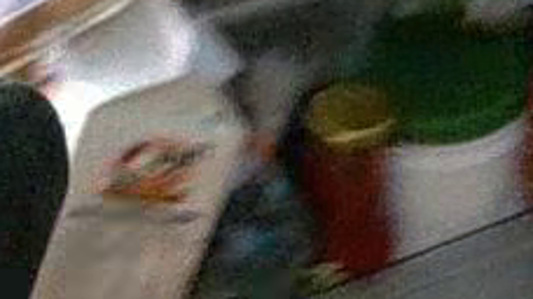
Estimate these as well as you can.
how far away is the green lid from the camera in this shot
Report lengths in cm. Round it. Answer in a sentence.
=> By my estimate, the green lid is 47cm from the camera.
Compute the norm of the vector from the green lid at 485,87 to the red-lidded jar at 349,122. Report lengths in cm. Round it. Answer in a sentence.
=> The actual distance between the green lid at 485,87 and the red-lidded jar at 349,122 is close to 8cm.
Does the width of the red-lidded jar at 349,122 exceed 2cm? Return a boolean.
=> true
Camera distance of the red-lidded jar at 349,122, in cm? Round it. Answer in a sentence.
=> By my estimate, the red-lidded jar at 349,122 is 44cm from the camera.
